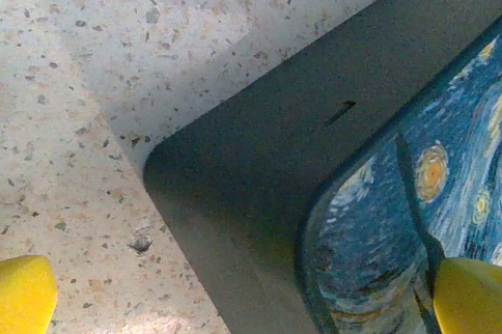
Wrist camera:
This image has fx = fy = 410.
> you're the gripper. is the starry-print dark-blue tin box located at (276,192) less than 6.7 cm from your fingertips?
yes
